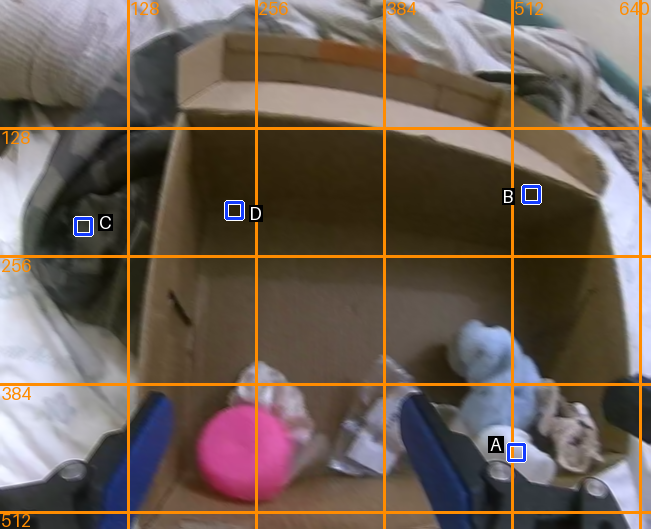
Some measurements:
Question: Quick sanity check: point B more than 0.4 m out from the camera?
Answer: nope

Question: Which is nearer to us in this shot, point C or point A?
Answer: point A

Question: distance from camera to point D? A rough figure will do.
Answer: 0.24 m

